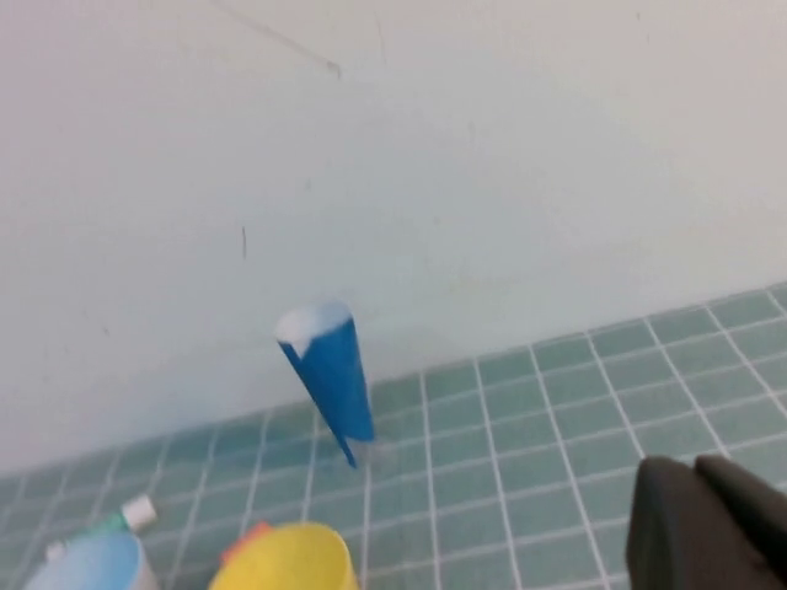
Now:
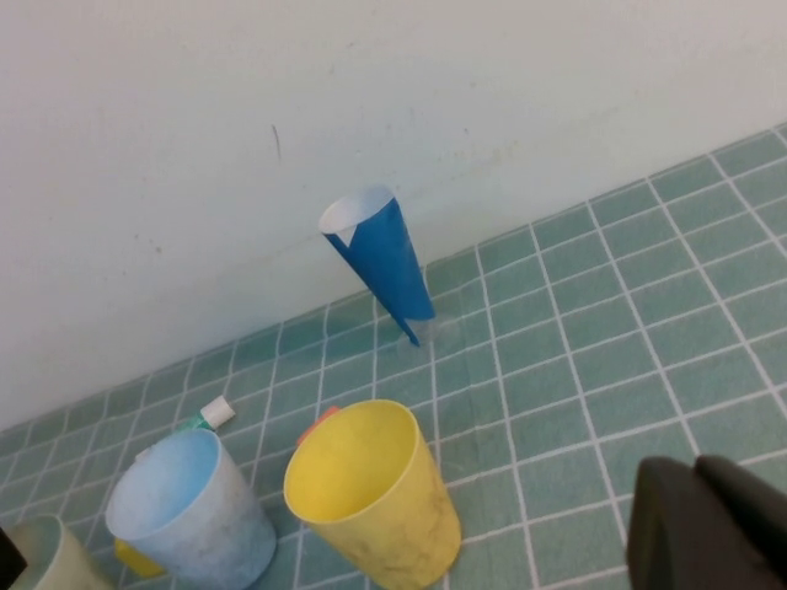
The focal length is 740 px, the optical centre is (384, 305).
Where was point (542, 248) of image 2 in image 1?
[485, 385]
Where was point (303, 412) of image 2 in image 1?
[230, 523]
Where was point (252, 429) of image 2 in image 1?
[173, 535]
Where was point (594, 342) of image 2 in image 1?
[527, 488]
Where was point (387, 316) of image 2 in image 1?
[328, 431]
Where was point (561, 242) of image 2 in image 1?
[503, 382]
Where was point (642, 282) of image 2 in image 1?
[576, 434]
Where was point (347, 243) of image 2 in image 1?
[300, 355]
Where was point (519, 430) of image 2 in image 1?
[448, 574]
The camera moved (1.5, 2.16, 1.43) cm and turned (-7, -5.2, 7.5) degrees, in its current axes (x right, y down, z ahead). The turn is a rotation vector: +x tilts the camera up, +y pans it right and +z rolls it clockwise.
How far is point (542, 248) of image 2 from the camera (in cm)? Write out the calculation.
Same point in image 1: (485, 385)
Lens distortion: small
Corrected for the turn = (485, 385) rotated by (7, 5.2, -7.5) degrees = (558, 277)
Shift in y = 277 - 248 = 29 px
Pixels from centre = 277 - 305 = -28 px
Depth = (focal length * move down - pixels from centre * move ahead) / shift = (740 * 2.16 - (-28) * 1.43) / 29 = (1598.4 - (-40.04)) / 29 = 1638.44 / 29 = 56.5 cm
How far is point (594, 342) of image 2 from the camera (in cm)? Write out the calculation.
Same point in image 1: (527, 488)
Lens distortion: small
Corrected for the turn = (527, 488) rotated by (7, 5.2, -7.5) degrees = (611, 373)
Shift in y = 373 - 342 = 31 px
Pixels from centre = 373 - 305 = 68 px
Depth = (focal length * move down - pixels from centre * move ahead) / shift = (740 * 2.16 - 68 * 1.43) / 31 = (1598.4 - 97.24) / 31 = 1501.16 / 31 = 48.4 cm
